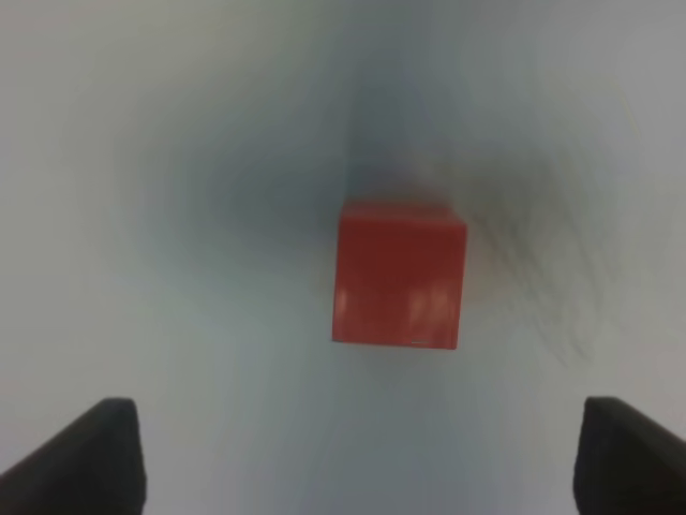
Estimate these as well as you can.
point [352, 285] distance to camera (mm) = 218
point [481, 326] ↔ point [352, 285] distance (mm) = 77
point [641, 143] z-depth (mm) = 248
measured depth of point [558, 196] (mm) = 255
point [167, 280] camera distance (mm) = 276
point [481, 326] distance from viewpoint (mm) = 269
